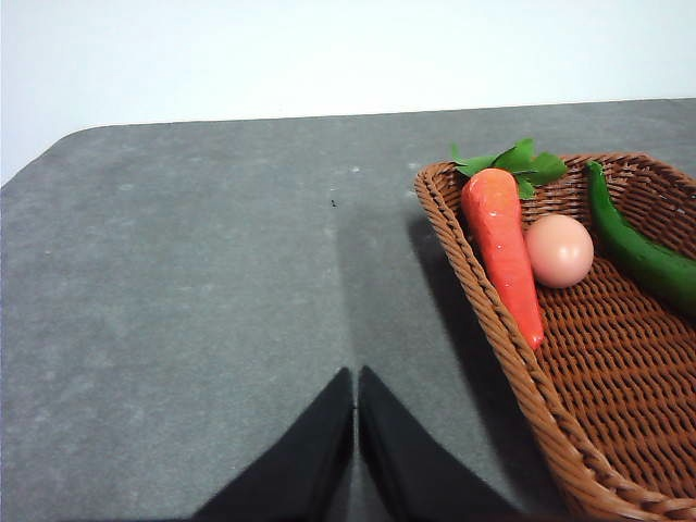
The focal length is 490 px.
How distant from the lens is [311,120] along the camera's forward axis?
70.2cm

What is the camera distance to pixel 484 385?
10.94 inches

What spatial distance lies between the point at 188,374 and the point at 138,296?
0.096 m

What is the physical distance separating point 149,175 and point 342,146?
0.225 m

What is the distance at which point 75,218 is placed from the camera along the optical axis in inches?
18.09

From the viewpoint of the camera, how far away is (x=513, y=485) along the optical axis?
226 mm

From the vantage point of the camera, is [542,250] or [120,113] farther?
[120,113]

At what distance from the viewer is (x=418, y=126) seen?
2.186ft

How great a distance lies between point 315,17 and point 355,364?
514 mm

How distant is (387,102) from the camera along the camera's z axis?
71.2 centimetres

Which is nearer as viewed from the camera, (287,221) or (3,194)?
(287,221)

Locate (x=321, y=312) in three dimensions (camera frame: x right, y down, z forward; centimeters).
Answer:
(-2.4, 3.5, 33.6)

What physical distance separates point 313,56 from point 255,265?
15.60 inches

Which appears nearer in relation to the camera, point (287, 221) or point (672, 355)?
point (672, 355)

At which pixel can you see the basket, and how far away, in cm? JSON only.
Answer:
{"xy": [511, 369], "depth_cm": 20.5}

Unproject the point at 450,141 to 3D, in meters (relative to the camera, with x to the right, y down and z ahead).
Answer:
(0.117, -0.149, 0.613)

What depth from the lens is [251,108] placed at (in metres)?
0.697

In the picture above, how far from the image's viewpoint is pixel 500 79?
27.91 inches
